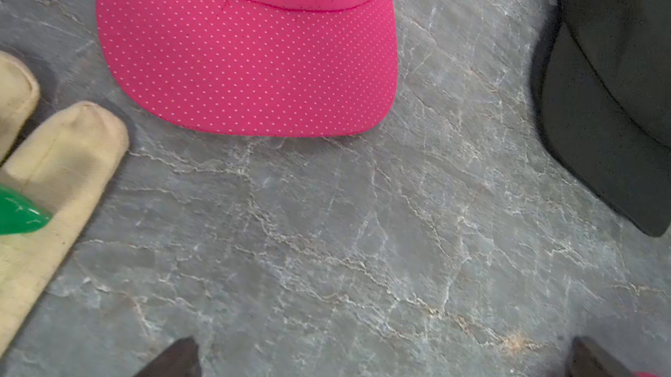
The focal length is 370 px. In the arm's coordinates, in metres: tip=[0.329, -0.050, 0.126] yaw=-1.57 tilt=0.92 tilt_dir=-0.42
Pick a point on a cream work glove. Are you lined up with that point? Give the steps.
Cream work glove: pixel (28, 289)
Going straight down, the gripper lands at: (268, 324)
Error right in the picture: about -0.097 m
Error up in the picture: about 0.016 m
Picture right, in the arm's axes = (cos(yaw), sin(yaw)) = (cos(-1.57), sin(-1.57)) = (0.001, -1.000)
Picture up, in the arm's axes = (-sin(yaw), cos(yaw)) = (1.000, 0.001)
Move = error right * picture right + error up * picture up = -0.097 * (0.001, -1.000) + 0.016 * (1.000, 0.001) = (0.016, 0.097) m
New position = tip + move = (0.329, -0.050) + (0.016, 0.097) = (0.345, 0.047) m
Length of the move = sqrt(0.016^2 + 0.097^2) = 0.098 m
Lined up (within 0.02 m)? 0.098 >= 0.02, so no
